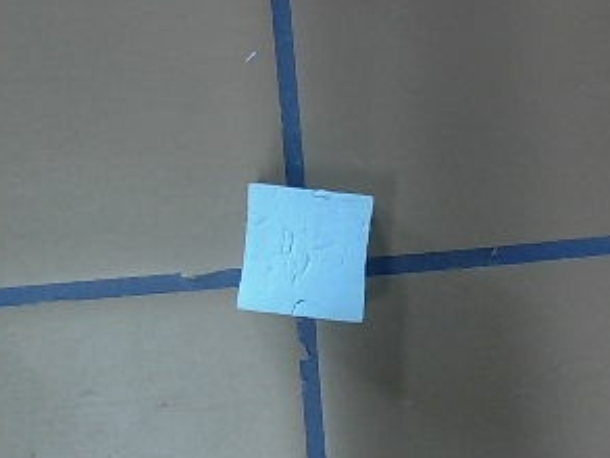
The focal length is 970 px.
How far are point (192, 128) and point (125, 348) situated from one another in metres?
0.12

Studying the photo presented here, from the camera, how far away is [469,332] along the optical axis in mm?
511

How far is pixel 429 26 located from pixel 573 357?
18.9 cm

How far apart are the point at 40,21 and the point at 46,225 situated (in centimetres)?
10.6

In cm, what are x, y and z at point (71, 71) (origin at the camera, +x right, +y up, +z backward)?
(-12.2, 8.2, -50.6)

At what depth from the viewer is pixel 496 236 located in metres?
0.51

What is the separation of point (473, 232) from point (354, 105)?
0.299 feet

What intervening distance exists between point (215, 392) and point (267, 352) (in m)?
0.04

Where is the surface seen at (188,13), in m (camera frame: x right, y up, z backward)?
(-0.061, 0.112, -0.505)

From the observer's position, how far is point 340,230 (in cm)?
44.8

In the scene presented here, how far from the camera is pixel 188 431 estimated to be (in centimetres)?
51.2

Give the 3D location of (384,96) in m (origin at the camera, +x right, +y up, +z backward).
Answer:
(0.041, 0.069, -0.507)

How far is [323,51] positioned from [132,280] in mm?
157

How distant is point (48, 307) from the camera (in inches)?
20.04

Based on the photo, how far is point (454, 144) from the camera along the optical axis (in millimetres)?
508

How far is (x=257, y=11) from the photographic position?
505 millimetres

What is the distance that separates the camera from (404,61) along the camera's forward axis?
50.7 cm

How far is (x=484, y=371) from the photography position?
1.679 ft
